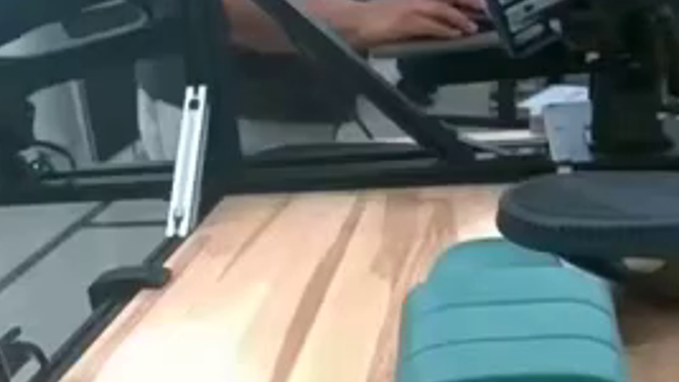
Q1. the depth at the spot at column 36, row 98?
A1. Around 893 mm.

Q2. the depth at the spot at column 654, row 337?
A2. Around 484 mm.

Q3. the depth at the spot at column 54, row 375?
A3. Around 487 mm.

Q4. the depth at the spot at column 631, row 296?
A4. Around 534 mm.

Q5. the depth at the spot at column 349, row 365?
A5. Around 477 mm.

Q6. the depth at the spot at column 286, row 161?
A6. Around 834 mm.

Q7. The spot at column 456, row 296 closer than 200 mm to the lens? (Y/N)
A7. N

